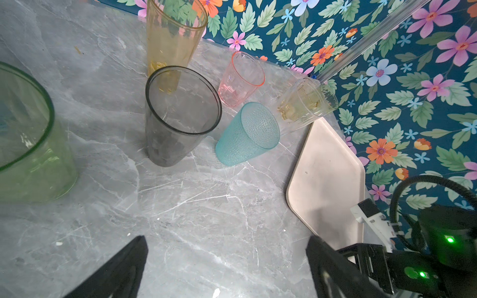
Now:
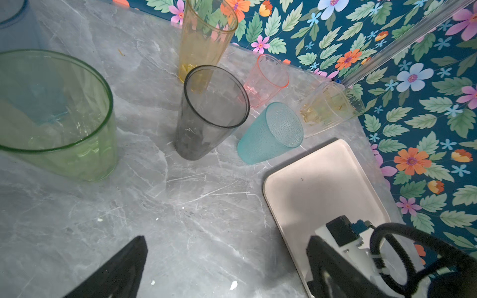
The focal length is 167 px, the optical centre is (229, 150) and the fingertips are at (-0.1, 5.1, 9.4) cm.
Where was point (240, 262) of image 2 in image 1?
[222, 268]
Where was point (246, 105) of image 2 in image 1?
[218, 108]
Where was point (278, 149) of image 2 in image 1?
[255, 150]
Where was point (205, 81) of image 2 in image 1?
[174, 82]
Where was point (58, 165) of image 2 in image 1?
out of view
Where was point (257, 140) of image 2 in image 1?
[234, 142]
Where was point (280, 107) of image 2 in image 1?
[256, 107]
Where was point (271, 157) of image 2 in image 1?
[250, 158]
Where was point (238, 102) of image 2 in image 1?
[211, 105]
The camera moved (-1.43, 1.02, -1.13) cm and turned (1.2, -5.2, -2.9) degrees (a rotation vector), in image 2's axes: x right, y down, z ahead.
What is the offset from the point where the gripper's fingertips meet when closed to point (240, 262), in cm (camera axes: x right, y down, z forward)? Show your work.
In image 1: (222, 268)
Lens distortion: small
Corrected for the turn = (222, 268) rotated by (-1.2, 5.2, 2.9) degrees = (231, 273)
Shift in y = 273 - 262 = 11 px
Pixels from centre = 273 - 150 = 123 px
Depth = (focal length × move down - pixels from centre × move ahead) / shift = (167 × 1.02 - 123 × (-1.13)) / 11 = (170.34 - (-138.99)) / 11 = 309.33 / 11 = 28.1 cm
Right of the camera ≈ 2.0 cm
Down from the camera ≈ 17.6 cm
From the fingertips = (right, down, depth) - fingertips = (2.0, 17.6, 28.1) - (-0.1, 5.1, 9.4) = (2.1, 12.5, 18.7) cm
If I closed now, would that point be between the fingertips? no
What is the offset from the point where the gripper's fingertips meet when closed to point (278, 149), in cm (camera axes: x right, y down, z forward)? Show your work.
In image 1: (255, 150)
Lens distortion: small
Corrected for the turn = (255, 150) rotated by (-1.2, 5.2, 2.9) degrees = (271, 155)
Shift in x = 271 - 278 = -7 px, too small to triangulate
Depth ≈ 26.7 cm
Right of the camera = (x - centre x) × depth / focal length = (278 - 229) × 26.7 / 167 = 7.8 cm
Down from the camera = (y - centre y) × depth / focal length = (149 - 150) × 26.7 / 167 = -0.2 cm
From the fingertips = (right, down, depth) - fingertips = (7.8, -0.2, 26.7) - (-0.1, 5.1, 9.4) = (7.9, -5.3, 17.3) cm
If I closed now, would that point be between the fingertips? no
